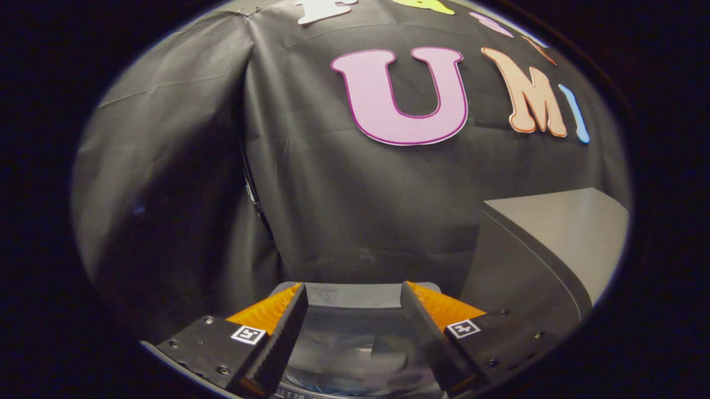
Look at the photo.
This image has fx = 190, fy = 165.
pixel of the black cloth wall:
[339, 213]
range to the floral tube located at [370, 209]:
not in this picture
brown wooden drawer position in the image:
can't see any brown wooden drawer
